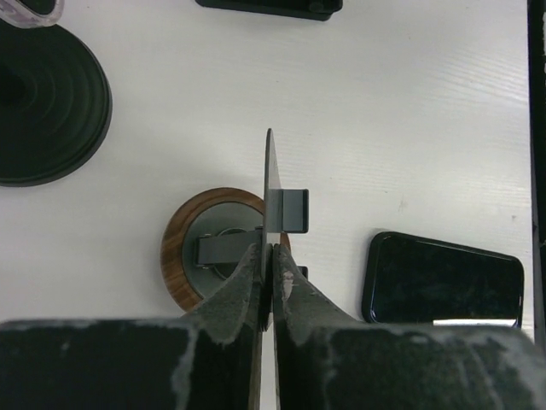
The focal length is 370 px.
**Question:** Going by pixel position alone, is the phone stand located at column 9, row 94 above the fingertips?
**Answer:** Yes.

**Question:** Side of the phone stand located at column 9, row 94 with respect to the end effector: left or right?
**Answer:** Easy: left.

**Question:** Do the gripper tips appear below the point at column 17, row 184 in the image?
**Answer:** Yes.

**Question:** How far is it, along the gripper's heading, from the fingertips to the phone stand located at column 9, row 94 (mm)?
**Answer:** 111mm forward.

